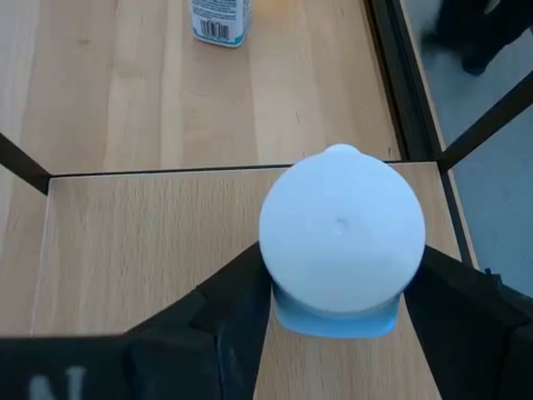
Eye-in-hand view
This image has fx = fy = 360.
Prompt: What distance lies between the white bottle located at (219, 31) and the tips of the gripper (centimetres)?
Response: roughly 20.6 cm

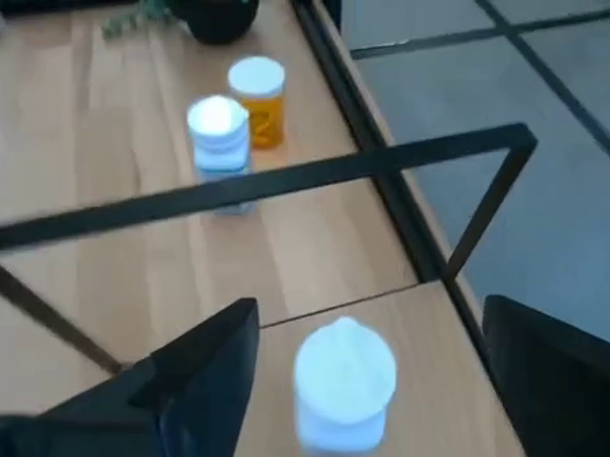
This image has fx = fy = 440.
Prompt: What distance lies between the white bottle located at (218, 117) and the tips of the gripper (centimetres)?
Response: roughly 23.3 cm

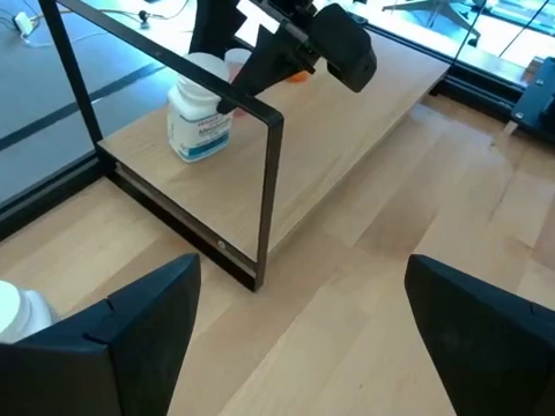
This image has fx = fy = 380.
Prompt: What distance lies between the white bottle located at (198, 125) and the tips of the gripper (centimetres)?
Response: roughly 23.4 cm

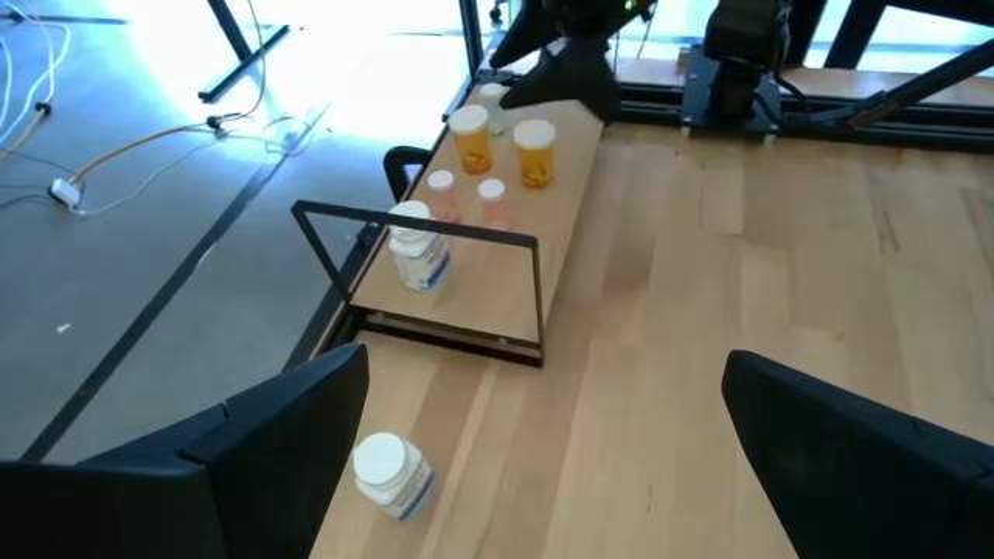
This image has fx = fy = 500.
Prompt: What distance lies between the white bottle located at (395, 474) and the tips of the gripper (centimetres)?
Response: roughly 28.9 cm

